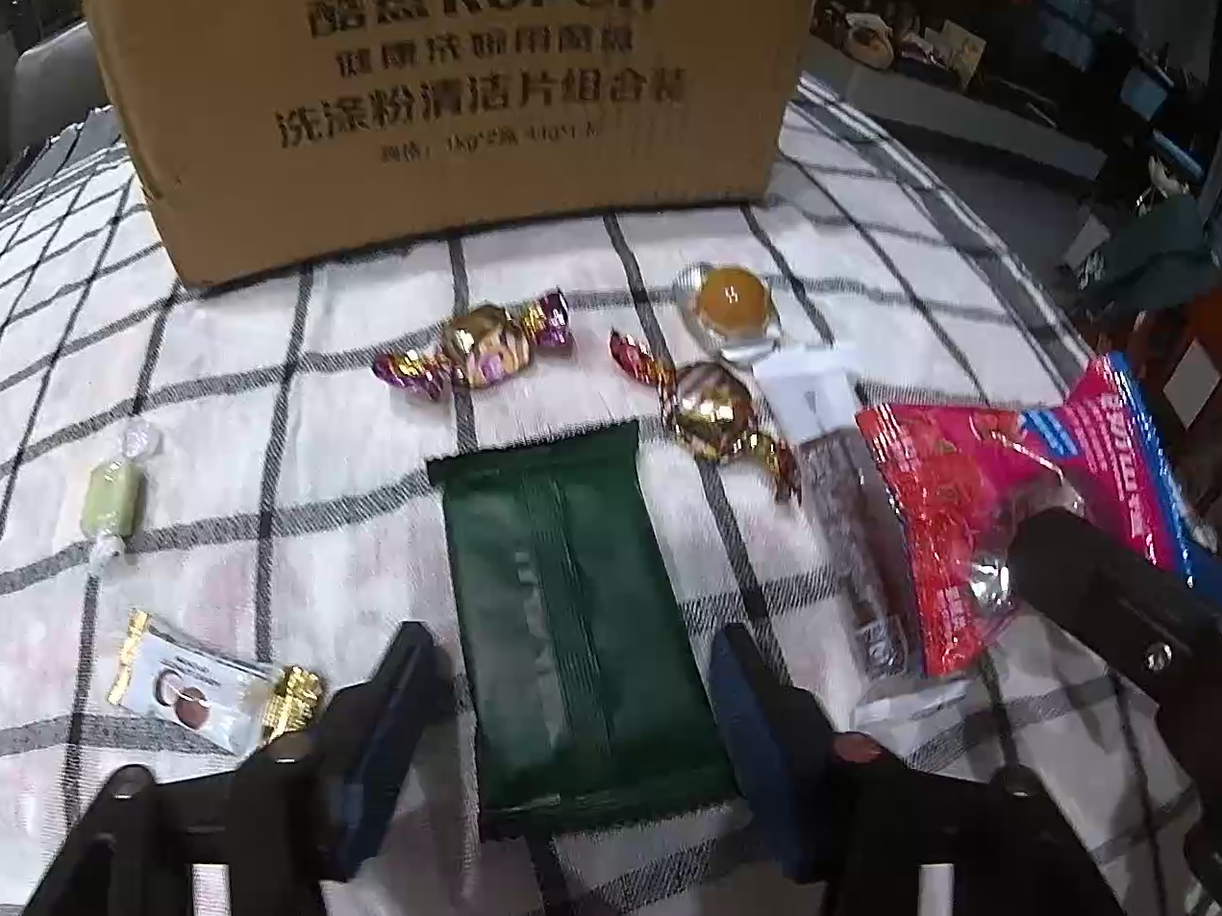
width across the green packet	46 mm
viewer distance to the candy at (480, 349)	154 mm
